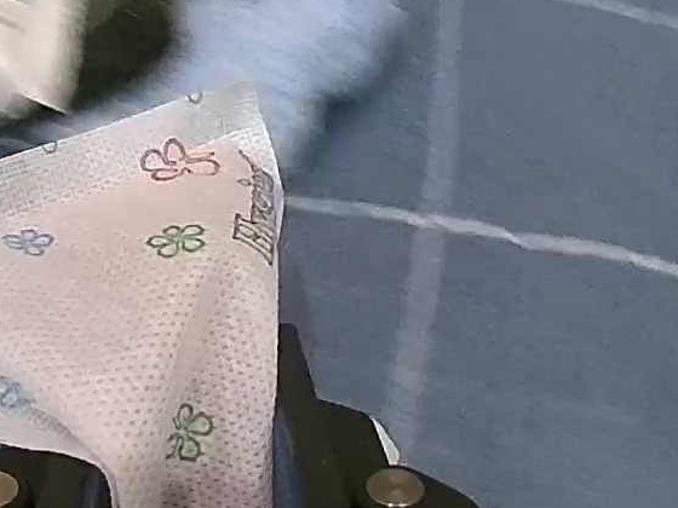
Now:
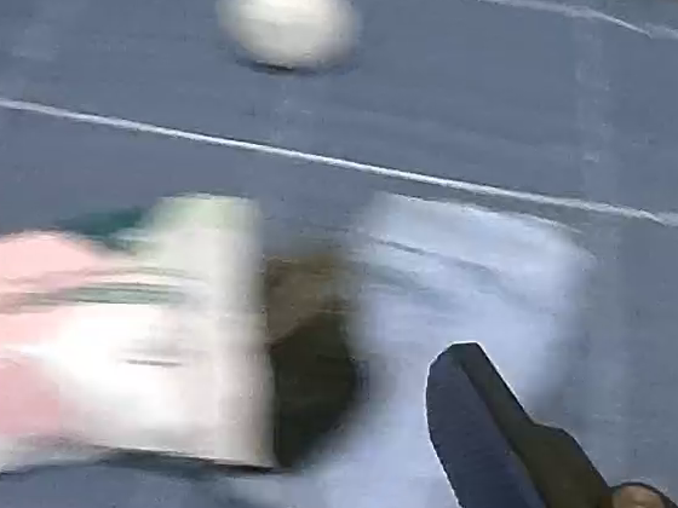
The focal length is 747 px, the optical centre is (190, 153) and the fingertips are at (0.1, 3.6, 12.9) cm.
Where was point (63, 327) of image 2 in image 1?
out of view
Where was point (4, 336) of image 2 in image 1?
out of view
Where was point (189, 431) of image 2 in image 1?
[1, 78]
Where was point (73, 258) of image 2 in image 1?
out of view
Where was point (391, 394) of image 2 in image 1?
[189, 57]
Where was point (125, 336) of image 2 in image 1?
out of view
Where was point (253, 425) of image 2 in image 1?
[58, 79]
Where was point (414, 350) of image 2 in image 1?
[218, 24]
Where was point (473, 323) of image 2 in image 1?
[284, 7]
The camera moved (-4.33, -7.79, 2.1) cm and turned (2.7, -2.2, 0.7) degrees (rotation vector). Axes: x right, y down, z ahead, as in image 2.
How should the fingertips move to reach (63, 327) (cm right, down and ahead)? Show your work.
In image 1: out of view, so can't triangulate
Depth ~ 18.6 cm
Right of the camera ~ -3.2 cm
Down from the camera ~ 4.5 cm
From the fingertips = (right, down, depth) - fingertips = (-3.2, 4.5, 18.6) - (0.1, 3.6, 12.9) = (-3.3, 0.9, 5.7) cm
If I closed now, would that point be between the fingertips? no
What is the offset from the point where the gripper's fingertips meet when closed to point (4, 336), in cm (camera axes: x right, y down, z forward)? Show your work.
In image 1: out of view, so can't triangulate
Depth ~ 18.6 cm
Right of the camera ~ -4.8 cm
Down from the camera ~ 4.8 cm
From the fingertips = (right, down, depth) - fingertips = (-4.8, 4.8, 18.6) - (0.1, 3.6, 12.9) = (-4.9, 1.2, 5.7) cm
If I closed now, would that point be between the fingertips? no
